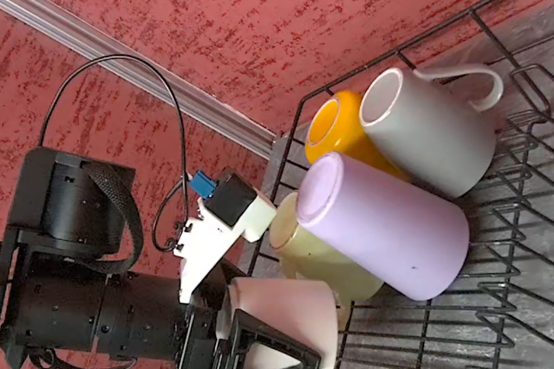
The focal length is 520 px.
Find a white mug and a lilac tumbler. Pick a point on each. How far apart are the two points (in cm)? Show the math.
White mug: at (429, 131), depth ≈ 41.7 cm
Lilac tumbler: at (399, 229), depth ≈ 39.3 cm
Offset in the image plane ≈ 7.9 cm
Depth offset = 41.7 - 39.3 = 2.4 cm
Distance = √(offset in the image plane² + depth offset²) = √(7.9² + 2.4²) = 8.3 cm
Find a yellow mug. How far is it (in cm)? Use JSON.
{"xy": [338, 134], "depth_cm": 48.0}
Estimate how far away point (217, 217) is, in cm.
36.7
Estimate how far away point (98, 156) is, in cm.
79.7
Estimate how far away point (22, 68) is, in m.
0.75
